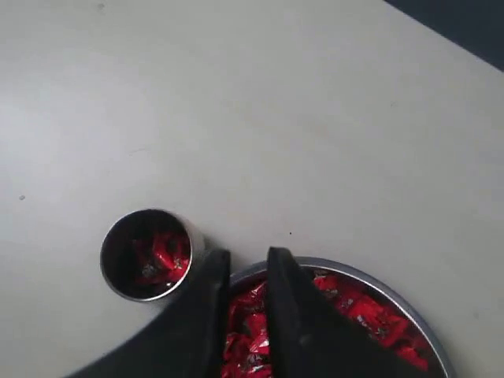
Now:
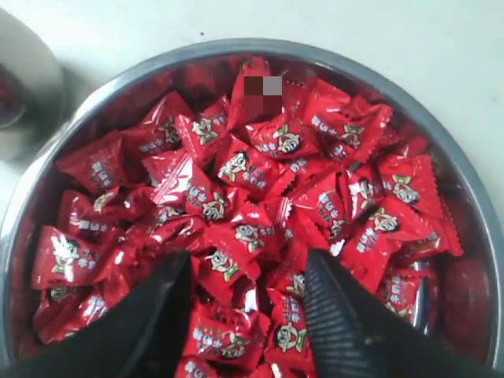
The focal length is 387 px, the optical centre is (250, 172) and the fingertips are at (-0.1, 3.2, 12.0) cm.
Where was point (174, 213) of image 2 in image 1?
[259, 358]
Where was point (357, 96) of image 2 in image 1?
[387, 308]
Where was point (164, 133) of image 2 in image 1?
[261, 303]
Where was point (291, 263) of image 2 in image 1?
out of view
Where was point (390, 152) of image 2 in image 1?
[403, 343]
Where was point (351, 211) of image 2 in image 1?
out of view
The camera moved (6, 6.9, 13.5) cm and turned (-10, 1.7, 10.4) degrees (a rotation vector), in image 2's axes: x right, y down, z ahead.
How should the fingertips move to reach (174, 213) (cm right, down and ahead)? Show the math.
Same point in image 1: (259, 358)
Lens distortion: small
Without the rotation = (259, 358) rotated by (10, -1.7, -10.4) degrees = (273, 277)
Shift in x = 273 - 174 = 99 px
Pixels from centre = 273 - 250 = 23 px
Depth = (focal length * move right - pixels from centre * move ahead) / shift = (387 * 6 - 23 * 13.5) / 99 = (2322 - 310.5) / 99 = 2011.5 / 99 = 20.3 cm
Right of the camera = (x - centre x) * depth / focal length = (174 - 250) * 20.3 / 387 = -4.0 cm
Down from the camera = (y - centre y) * depth / focal length = (213 - 172) * 20.3 / 387 = 2.2 cm
Offset = (right, down, depth) - fingertips = (-4.0, 2.2, 20.3) - (-0.1, 3.2, 12.0) = (-3.9, -1.0, 8.3) cm
Between the fingers? no
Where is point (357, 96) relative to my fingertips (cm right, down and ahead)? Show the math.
Same point in image 1: (387, 308)
Lens distortion: small
Without the rotation = (387, 308) rotated by (10, -1.7, -10.4) degrees = (384, 211)
Shift in y = 211 - 96 = 115 px
Pixels from centre = 211 - 172 = 39 px
Depth = (focal length * move down - pixels from centre * move ahead) / shift = (387 * 6.9 - 39 * 13.5) / 115 = (2670.3 - 526.5) / 115 = 2143.8 / 115 = 18.6 cm
Right of the camera = (x - centre x) * depth / focal length = (357 - 250) * 18.6 / 387 = 5.1 cm
Down from the camera = (y - centre y) * depth / focal length = (96 - 172) * 18.6 / 387 = -3.7 cm
Offset = (right, down, depth) - fingertips = (5.1, -3.7, 18.6) - (-0.1, 3.2, 12.0) = (5.2, -6.9, 6.6) cm
Between the fingers? no
